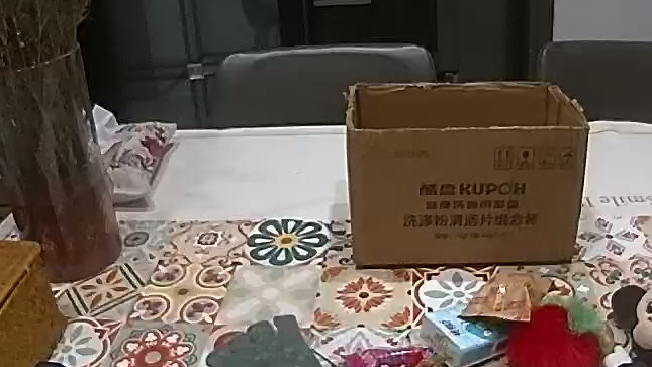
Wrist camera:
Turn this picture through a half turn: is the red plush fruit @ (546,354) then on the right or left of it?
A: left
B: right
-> A
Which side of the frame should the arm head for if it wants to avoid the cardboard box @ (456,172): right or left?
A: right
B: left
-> B
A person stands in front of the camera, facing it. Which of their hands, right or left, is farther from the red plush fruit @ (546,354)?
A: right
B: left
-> A
